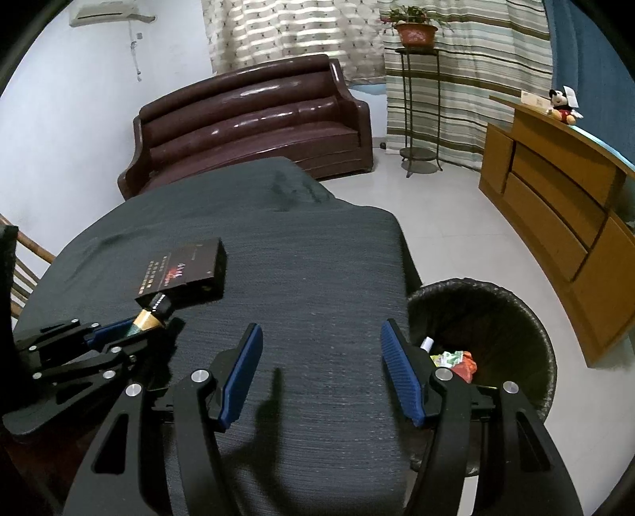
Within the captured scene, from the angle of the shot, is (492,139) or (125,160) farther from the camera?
(125,160)

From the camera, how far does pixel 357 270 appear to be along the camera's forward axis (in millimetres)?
186

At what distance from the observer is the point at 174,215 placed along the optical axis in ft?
1.155

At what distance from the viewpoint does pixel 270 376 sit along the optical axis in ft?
0.439

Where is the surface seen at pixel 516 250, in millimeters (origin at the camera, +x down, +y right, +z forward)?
(-85, 974, 936)

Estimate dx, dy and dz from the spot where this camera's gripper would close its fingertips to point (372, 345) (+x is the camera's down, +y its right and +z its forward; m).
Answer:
(0.010, 0.029, 0.011)

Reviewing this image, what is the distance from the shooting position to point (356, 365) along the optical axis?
0.132 metres

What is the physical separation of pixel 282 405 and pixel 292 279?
0.319 ft

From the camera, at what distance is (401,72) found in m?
1.396

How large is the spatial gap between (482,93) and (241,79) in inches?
72.84

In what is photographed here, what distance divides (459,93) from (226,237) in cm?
193.1

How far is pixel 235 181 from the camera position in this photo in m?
0.411

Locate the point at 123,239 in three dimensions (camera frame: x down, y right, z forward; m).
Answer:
(-0.045, -0.320, 0.297)

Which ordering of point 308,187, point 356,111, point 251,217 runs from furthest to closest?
point 356,111 > point 308,187 > point 251,217

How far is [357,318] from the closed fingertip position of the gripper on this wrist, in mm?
35

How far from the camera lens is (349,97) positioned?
148.3 centimetres

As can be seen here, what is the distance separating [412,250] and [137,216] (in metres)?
1.038

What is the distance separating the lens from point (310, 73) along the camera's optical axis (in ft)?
5.118

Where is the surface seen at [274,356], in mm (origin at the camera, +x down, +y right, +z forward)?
(56, -30, 144)

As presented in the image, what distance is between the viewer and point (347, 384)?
4.93 inches

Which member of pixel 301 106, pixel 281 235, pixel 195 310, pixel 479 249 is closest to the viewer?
pixel 195 310

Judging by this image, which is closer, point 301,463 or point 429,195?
point 301,463

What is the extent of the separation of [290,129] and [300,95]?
0.358 metres

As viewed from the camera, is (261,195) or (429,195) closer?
(261,195)

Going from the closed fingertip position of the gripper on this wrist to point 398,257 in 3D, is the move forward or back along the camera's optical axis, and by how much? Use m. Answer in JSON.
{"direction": "forward", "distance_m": 0.063}

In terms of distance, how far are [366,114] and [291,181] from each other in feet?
4.364

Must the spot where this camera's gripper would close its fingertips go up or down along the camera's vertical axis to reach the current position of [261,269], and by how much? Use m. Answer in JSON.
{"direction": "up", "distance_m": 0.035}
